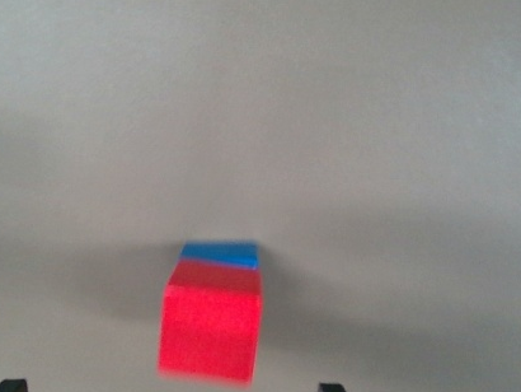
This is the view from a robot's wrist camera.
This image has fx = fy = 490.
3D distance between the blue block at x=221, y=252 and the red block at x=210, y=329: 8cm
